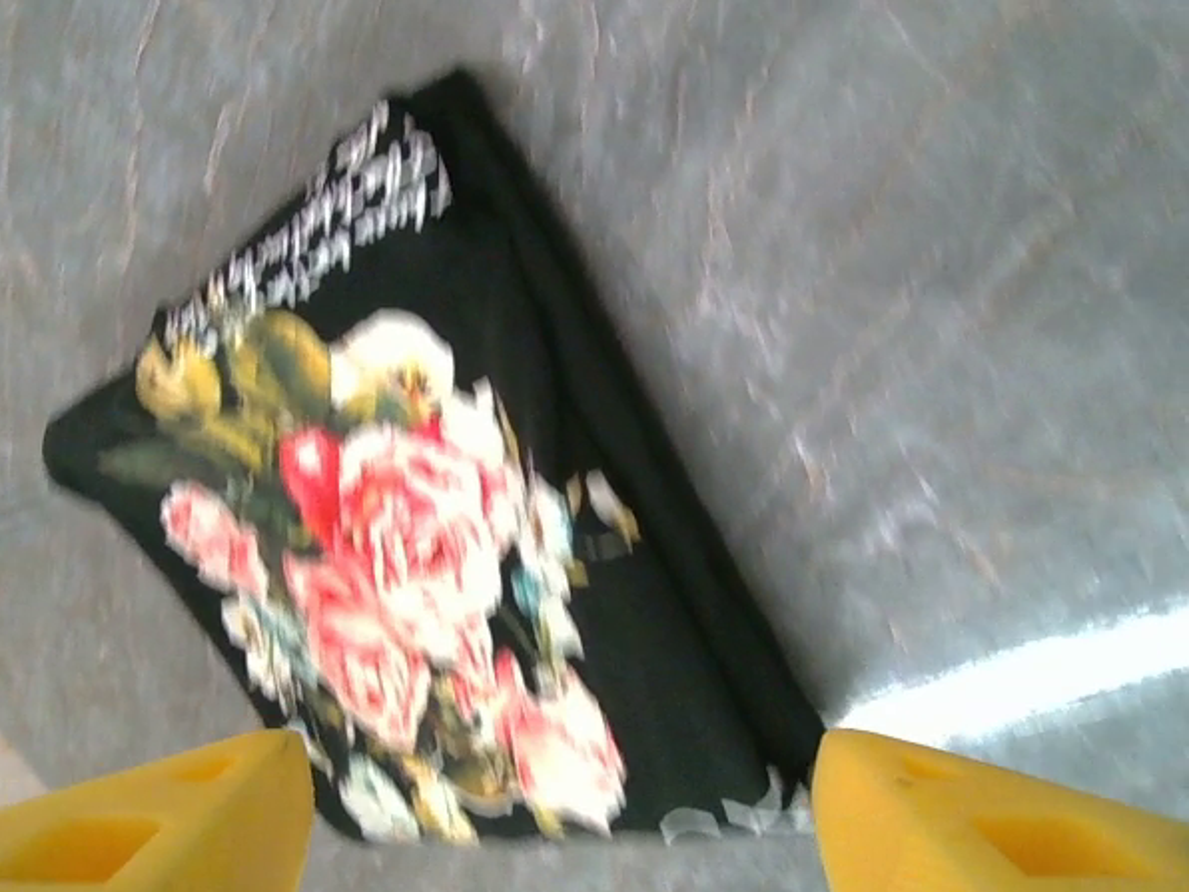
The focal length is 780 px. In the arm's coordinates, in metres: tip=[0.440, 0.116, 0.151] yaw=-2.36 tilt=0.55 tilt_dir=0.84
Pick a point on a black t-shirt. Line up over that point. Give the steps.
Black t-shirt: pixel (388, 457)
Spot straight below the gripper: (837, 402)
Error right in the image: about -0.124 m
Error up in the image: about -0.034 m
Image right, in the arm's axes = (cos(yaw), sin(yaw)) = (cos(-2.36), sin(-2.36)) = (-0.710, -0.704)
Image up, in the arm's axes = (-sin(yaw), cos(yaw)) = (0.704, -0.710)
Move = error right * image right + error up * image up = -0.124 * (-0.710, -0.704) + (-0.034) * (0.704, -0.710) = (0.064, 0.111) m
Target = tip + move = (0.440, 0.116) + (0.064, 0.111) = (0.504, 0.227) m
Distance to move = sqrt(0.064^2 + 0.111^2) = 0.128 m
Lined up already (within 0.02 m)? 0.128 >= 0.02, so no
